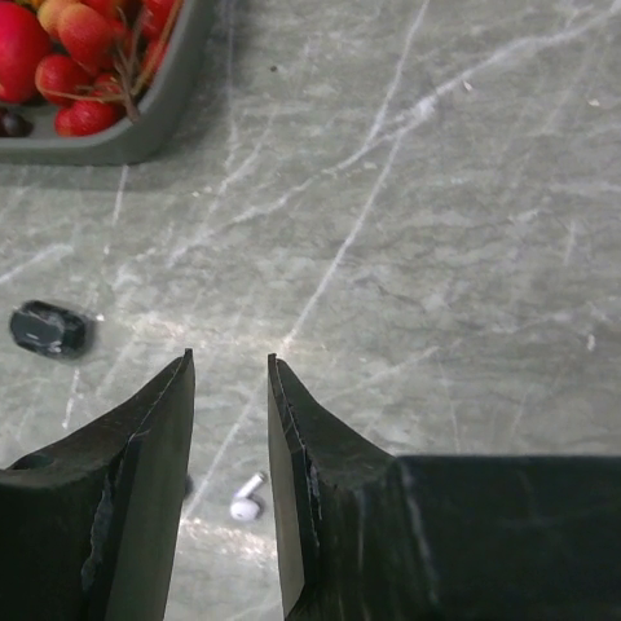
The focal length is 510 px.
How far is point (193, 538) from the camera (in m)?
0.334
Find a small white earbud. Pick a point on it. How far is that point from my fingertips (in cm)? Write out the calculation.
Where the fingertips would meet: at (228, 371), depth ≈ 14.9 cm
Small white earbud: at (246, 510), depth ≈ 31.9 cm
Ahead = object depth - fingertip depth = 31.9 - 14.9 = 17.0 cm
Right of the fingertips ≈ 0.5 cm
Down from the fingertips ≈ 10.9 cm
Total distance = √(ahead² + right² + down²) = √(17.0² + 0.5² + 10.9²) = 20.2 cm
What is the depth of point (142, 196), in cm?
41.1
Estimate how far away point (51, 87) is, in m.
0.390
